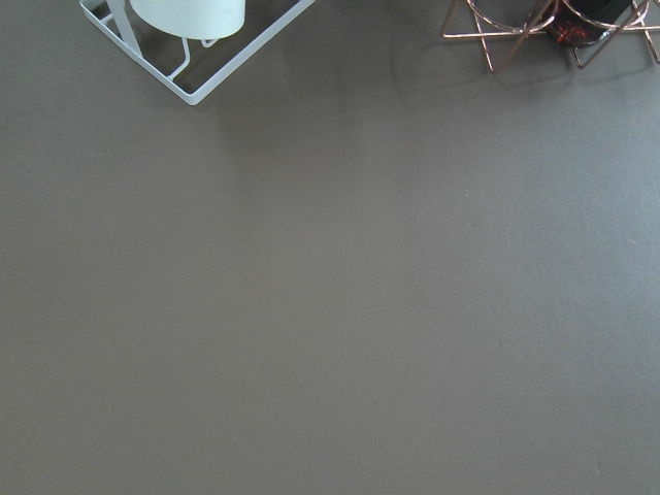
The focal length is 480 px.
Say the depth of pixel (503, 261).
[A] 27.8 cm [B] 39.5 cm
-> [B]
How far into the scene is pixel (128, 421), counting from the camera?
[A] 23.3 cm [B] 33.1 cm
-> [B]
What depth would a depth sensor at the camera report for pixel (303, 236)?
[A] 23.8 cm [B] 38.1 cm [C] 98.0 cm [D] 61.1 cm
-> [B]
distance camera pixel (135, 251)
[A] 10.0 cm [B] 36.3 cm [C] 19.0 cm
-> [B]
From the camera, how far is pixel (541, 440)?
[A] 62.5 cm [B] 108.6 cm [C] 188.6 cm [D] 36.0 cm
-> [D]
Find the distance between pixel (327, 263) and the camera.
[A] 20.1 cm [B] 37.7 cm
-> [B]
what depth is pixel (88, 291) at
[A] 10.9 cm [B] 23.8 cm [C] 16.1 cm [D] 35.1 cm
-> [D]
